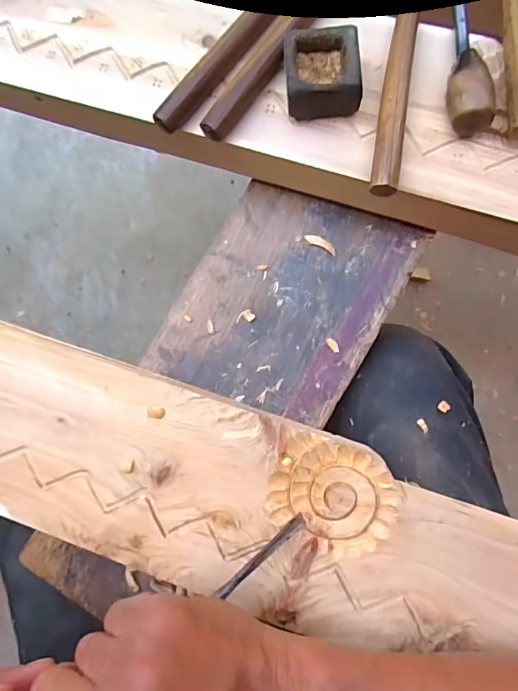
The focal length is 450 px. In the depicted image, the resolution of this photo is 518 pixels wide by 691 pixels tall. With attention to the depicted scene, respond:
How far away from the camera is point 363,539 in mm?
280

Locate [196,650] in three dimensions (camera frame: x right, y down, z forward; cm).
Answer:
(-2.7, 13.3, 19.6)

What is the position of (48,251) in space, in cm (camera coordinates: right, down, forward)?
(-44.6, -20.0, 95.6)

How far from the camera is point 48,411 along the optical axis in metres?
0.30

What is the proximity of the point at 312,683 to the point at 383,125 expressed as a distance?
31.7cm

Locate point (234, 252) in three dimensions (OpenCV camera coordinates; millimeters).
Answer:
(-19, -74, 361)

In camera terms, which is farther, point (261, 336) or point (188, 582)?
point (261, 336)

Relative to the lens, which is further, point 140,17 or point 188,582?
point 140,17

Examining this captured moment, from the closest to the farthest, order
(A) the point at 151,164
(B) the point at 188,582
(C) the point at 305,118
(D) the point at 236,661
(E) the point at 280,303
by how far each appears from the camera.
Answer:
(D) the point at 236,661
(B) the point at 188,582
(C) the point at 305,118
(E) the point at 280,303
(A) the point at 151,164

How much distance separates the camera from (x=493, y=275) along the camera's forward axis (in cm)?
88.3

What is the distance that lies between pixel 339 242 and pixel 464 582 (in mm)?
247

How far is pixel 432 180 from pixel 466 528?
222 millimetres

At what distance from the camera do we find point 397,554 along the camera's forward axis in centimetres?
27.8

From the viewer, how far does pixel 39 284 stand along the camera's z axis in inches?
37.21

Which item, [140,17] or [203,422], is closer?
[203,422]

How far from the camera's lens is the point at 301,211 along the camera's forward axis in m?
0.36

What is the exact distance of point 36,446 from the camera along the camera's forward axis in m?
0.30

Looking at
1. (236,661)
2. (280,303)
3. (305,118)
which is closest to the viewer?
(236,661)

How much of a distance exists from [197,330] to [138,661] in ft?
0.73

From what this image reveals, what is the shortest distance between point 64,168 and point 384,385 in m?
0.92

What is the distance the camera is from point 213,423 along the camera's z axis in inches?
11.44

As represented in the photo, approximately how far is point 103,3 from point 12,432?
324 mm

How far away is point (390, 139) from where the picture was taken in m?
0.29
